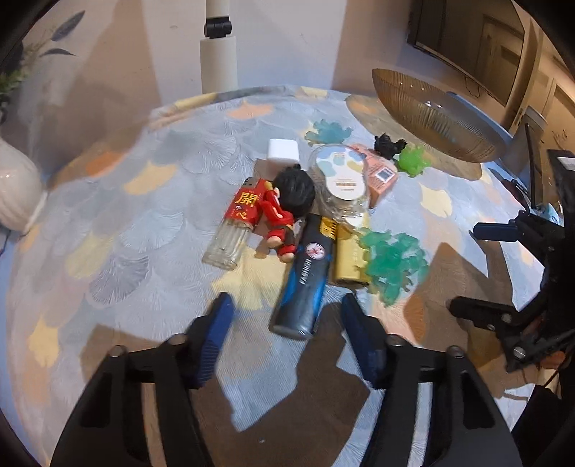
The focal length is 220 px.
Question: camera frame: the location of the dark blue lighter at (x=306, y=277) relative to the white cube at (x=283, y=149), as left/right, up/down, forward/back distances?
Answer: 1.3 cm right / 9.3 cm down / 4.5 cm back

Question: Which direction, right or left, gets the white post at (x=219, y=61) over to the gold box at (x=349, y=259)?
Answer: Right

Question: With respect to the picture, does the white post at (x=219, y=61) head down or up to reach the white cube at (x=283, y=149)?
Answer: Down

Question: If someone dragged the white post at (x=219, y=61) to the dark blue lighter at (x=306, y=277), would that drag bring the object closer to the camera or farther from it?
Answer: Closer

